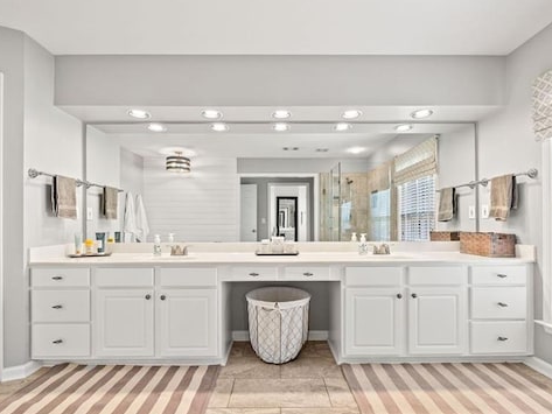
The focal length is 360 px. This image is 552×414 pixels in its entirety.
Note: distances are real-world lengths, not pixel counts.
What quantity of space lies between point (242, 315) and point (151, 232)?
106cm

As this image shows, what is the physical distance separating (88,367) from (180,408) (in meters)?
0.98

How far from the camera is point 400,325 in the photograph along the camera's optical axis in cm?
254

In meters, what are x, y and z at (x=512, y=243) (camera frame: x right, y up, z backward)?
(1.75, -0.27, -2.64)

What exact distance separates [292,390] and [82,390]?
130 centimetres

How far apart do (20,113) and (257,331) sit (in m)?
2.21

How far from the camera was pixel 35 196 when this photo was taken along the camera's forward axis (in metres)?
2.60

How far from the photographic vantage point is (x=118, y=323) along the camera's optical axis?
2.53m

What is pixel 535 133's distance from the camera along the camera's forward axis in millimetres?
2448

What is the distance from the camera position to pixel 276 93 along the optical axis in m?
2.77

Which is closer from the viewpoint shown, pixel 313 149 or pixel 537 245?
pixel 537 245

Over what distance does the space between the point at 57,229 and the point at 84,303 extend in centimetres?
68

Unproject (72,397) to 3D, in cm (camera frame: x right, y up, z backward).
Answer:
(-121, -114, -214)

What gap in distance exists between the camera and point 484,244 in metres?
2.71

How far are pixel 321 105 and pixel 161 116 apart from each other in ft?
4.18

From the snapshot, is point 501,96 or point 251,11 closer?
point 251,11

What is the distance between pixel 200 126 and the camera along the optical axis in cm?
309

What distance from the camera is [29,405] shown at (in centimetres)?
206

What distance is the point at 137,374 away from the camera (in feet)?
7.99

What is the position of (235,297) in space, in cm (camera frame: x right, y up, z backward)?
(-36, -80, -317)

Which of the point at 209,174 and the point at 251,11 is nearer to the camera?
the point at 251,11
